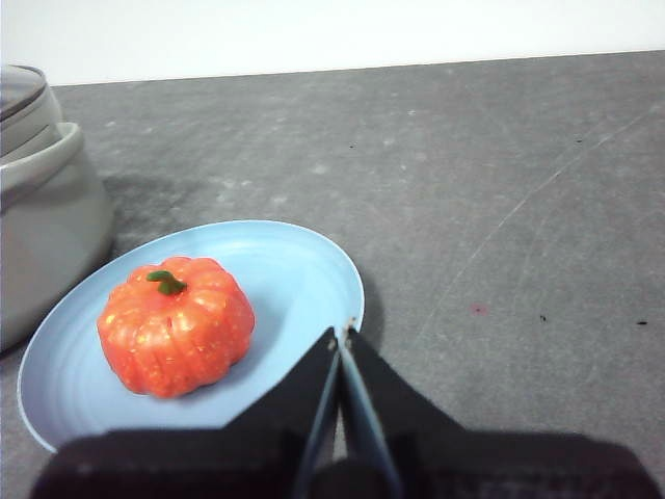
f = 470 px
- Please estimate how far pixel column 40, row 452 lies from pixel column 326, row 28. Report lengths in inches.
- 26.1 in
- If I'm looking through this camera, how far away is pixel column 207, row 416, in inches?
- 9.9 in
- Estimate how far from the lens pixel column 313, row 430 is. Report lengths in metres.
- 0.081 m
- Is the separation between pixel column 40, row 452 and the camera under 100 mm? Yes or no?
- no
